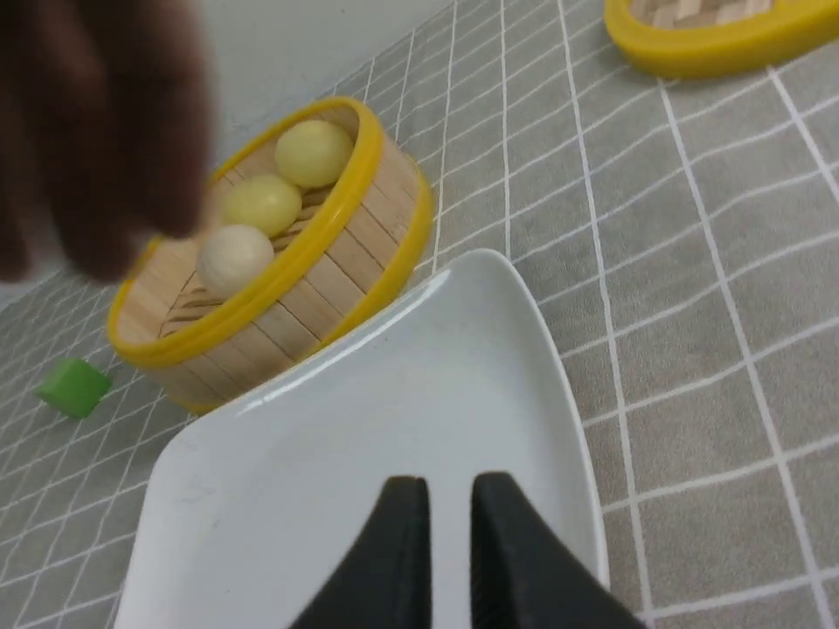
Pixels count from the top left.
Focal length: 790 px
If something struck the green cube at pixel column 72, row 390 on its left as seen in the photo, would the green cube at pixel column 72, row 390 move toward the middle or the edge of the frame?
the middle
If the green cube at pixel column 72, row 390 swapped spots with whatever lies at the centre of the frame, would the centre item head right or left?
left
